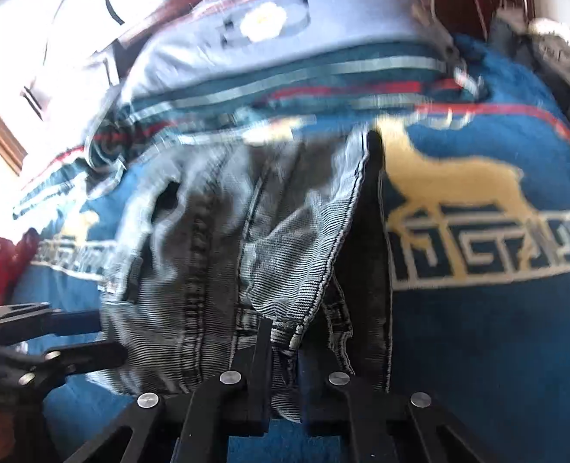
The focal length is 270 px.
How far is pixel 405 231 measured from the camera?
19.9 cm

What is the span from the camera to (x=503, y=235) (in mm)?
164

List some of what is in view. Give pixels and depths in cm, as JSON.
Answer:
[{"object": "pants", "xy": [213, 236], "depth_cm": 15.8}]

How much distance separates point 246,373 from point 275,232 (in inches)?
3.21

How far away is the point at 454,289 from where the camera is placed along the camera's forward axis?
0.158 meters

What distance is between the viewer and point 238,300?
0.466ft

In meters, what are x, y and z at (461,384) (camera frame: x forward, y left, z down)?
(0.118, -0.111, 0.092)

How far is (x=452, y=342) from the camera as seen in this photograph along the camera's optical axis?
0.451 feet

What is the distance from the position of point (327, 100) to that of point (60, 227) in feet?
1.837

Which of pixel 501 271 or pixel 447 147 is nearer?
pixel 501 271

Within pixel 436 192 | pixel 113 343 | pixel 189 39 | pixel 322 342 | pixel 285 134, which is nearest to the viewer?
pixel 322 342

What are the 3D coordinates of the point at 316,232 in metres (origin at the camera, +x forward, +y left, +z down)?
(0.130, -0.015, 0.000)

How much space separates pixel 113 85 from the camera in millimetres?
519

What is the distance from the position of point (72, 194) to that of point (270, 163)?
0.587 m

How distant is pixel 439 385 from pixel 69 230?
0.582m

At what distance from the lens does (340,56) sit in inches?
12.40

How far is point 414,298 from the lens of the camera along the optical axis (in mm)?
165

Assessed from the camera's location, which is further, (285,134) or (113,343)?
(285,134)
